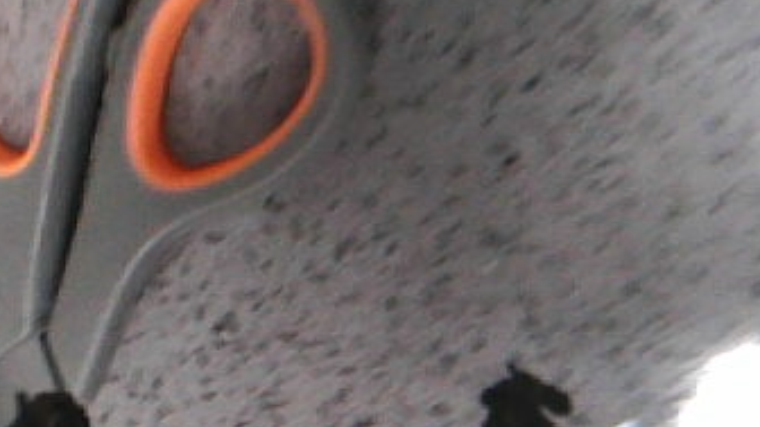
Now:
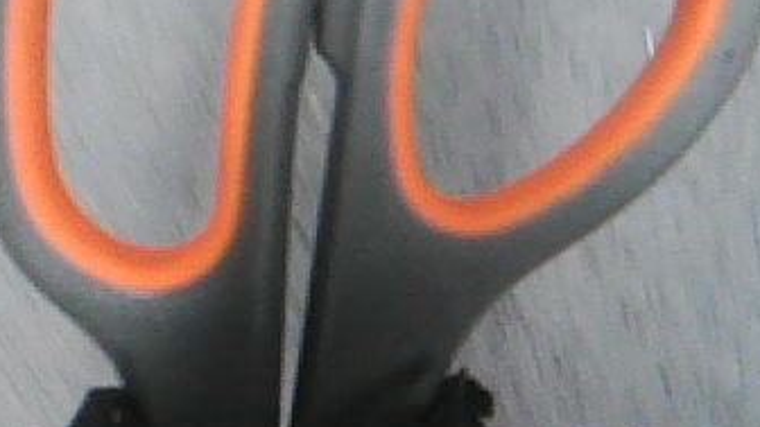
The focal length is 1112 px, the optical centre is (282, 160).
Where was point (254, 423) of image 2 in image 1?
moved
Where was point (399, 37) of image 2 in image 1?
moved
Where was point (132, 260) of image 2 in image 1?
moved
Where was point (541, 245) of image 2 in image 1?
moved
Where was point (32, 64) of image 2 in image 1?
moved
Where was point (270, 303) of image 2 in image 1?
moved
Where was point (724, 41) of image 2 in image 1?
moved
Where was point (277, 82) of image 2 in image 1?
moved
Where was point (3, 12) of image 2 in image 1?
moved
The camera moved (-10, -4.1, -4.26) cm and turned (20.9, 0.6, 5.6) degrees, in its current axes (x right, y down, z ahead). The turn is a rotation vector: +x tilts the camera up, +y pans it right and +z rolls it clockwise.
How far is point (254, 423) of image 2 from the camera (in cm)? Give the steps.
In image 1: it moved, so can't triangulate
Depth by eye ~ 11.5 cm
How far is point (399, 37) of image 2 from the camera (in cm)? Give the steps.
In image 1: it moved, so can't triangulate
Depth by eye ~ 10.7 cm
